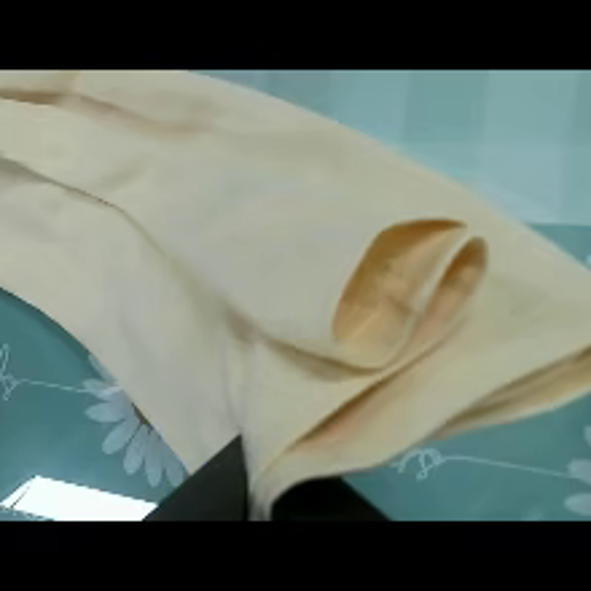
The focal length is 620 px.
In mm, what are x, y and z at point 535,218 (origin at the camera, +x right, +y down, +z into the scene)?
(126, -40, 335)

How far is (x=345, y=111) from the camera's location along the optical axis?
1.173ft

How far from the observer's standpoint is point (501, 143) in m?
0.34

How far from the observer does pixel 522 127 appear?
0.33m

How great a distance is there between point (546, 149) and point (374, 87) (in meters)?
0.10

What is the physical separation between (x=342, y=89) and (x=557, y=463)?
0.23 metres

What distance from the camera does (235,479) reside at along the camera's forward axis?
5.96 inches

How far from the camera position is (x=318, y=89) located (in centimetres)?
36.0

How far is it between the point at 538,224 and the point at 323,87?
0.14 meters

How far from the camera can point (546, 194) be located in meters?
0.33

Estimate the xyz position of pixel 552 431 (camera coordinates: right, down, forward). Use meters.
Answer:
(0.136, 0.073, 0.335)

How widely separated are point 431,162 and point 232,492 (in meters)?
0.25

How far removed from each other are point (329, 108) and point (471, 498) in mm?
233

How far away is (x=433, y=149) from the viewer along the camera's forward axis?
345mm

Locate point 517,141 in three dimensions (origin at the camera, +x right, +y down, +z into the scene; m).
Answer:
(0.114, -0.080, 0.332)

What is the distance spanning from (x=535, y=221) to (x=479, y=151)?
0.05m

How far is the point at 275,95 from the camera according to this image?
0.37m

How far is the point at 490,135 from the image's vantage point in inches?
13.22
